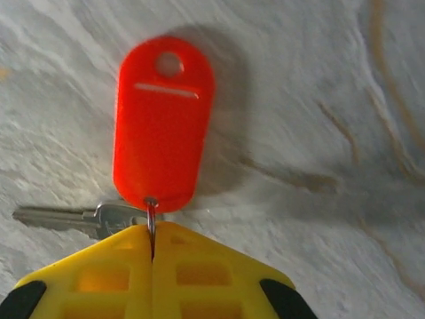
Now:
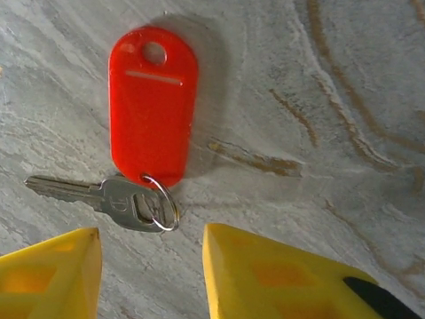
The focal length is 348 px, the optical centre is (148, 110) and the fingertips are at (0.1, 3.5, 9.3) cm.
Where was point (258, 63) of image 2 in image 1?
[309, 75]
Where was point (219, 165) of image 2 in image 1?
[249, 181]
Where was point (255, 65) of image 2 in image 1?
[305, 76]
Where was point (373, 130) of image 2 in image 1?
[418, 145]
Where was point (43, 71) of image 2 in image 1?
[61, 77]
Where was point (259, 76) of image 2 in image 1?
[308, 88]
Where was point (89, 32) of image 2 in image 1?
[124, 35]
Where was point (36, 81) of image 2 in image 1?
[51, 88]
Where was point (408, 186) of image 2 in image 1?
out of view
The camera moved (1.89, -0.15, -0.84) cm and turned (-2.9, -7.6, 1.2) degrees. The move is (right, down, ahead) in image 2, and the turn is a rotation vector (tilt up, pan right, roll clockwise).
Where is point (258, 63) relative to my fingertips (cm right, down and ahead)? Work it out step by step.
Same point in image 1: (309, 75)
Lens distortion: small
With the camera's turn undone = (309, 75) rotated by (2.9, 7.6, -1.2) degrees = (369, 50)
Shift in x = 369 − 258 = 111 px
Pixels from centre = 369 − 148 = 221 px
Depth = (focal length × move right − pixels from centre × move ahead) / shift = (348 × 1.89 − 221 × (-0.84)) / 111 = (657.72 − (-185.64)) / 111 = 843.36 / 111 = 7.6 cm
Right of the camera = (x − centre x) × depth / focal length = (258 − 148) × 7.6 / 348 = 2.4 cm
Down from the camera = (y − centre y) × depth / focal length = (63 − 110) × 7.6 / 348 = -1.0 cm
Offset = (right, down, depth) − fingertips = (2.4, -1.0, 7.6) − (0.1, 3.5, 9.3) = (2.3, -4.5, -1.7) cm
Between the fingers? no
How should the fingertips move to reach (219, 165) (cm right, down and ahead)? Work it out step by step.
Same point in image 1: (249, 181)
Lens distortion: small
With the camera's turn undone = (249, 181) rotated by (2.9, 7.6, -1.2) degrees = (302, 163)
Shift in x = 302 − 219 = 83 px
Pixels from centre = 302 − 148 = 154 px
Depth = (focal length × move right − pixels from centre × move ahead) / shift = (348 × 1.89 − 154 × (-0.84)) / 83 = (657.72 − (-129.36)) / 83 = 787.08 / 83 = 9.5 cm
Right of the camera = (x − centre x) × depth / focal length = (219 − 148) × 9.5 / 348 = 1.9 cm
Down from the camera = (y − centre y) × depth / focal length = (165 − 110) × 9.5 / 348 = 1.5 cm
Offset = (right, down, depth) − fingertips = (1.9, 1.5, 9.5) − (0.1, 3.5, 9.3) = (1.8, -2.0, 0.2) cm
Between the fingers? maybe
